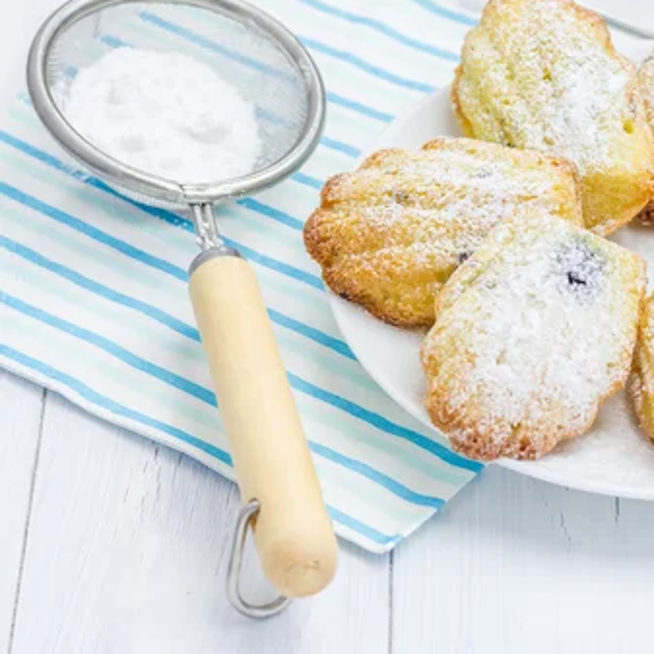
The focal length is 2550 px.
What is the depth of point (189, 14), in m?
0.780
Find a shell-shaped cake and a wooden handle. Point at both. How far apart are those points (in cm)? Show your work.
Shell-shaped cake: at (425, 218), depth ≈ 67.5 cm
Wooden handle: at (262, 425), depth ≈ 62.7 cm
Difference across the image ≈ 6.3 cm
Depth difference = 67.5 - 62.7 = 4.8 cm
Distance = √(difference across the image² + depth difference²) = √(6.3² + 4.8²) = 7.9 cm
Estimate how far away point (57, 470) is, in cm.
67.2
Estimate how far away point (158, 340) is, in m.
0.701
